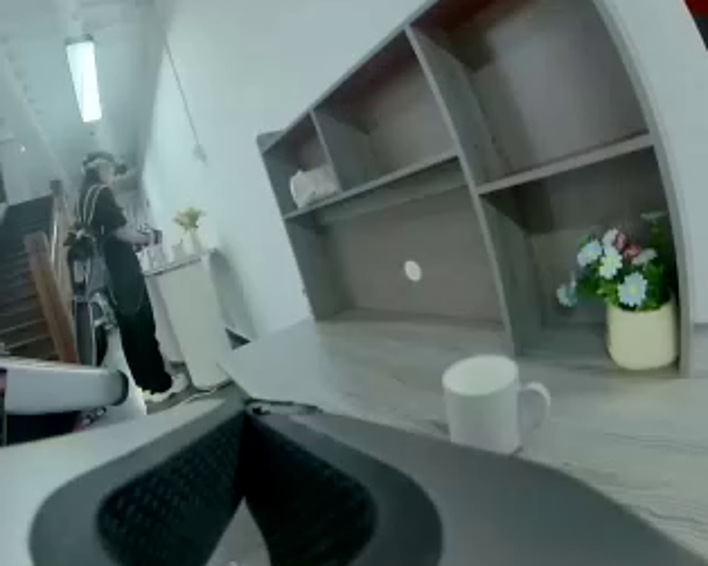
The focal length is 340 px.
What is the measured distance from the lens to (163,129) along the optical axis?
2.299 m

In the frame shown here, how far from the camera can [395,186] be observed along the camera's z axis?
31.33 inches

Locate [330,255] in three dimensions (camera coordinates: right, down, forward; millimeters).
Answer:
(-74, -86, 1103)

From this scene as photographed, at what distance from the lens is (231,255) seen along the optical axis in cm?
200.8

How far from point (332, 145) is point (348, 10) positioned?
35.0 cm

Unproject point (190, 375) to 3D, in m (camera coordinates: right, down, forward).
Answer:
(-0.910, 0.568, 1.808)

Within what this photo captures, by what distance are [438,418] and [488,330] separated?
10.94 inches

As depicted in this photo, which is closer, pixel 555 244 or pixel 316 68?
pixel 555 244

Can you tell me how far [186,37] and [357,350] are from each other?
71.66 inches

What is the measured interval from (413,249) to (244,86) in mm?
944

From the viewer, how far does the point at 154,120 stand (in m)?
2.421

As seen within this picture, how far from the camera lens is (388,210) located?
863 mm

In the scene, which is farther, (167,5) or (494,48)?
(167,5)

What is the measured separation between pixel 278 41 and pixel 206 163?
1.098m

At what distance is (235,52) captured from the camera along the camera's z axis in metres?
1.113

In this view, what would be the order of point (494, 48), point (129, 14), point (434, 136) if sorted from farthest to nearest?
point (129, 14)
point (434, 136)
point (494, 48)

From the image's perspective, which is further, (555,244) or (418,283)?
(418,283)

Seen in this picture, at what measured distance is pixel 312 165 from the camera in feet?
3.297

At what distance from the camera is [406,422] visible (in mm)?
506

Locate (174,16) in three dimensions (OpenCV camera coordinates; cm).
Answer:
(-94.6, -154.9, 140.0)

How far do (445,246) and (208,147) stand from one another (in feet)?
4.984

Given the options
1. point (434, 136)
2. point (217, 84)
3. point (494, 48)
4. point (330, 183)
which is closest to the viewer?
point (494, 48)

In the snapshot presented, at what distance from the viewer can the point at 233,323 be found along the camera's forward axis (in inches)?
97.14
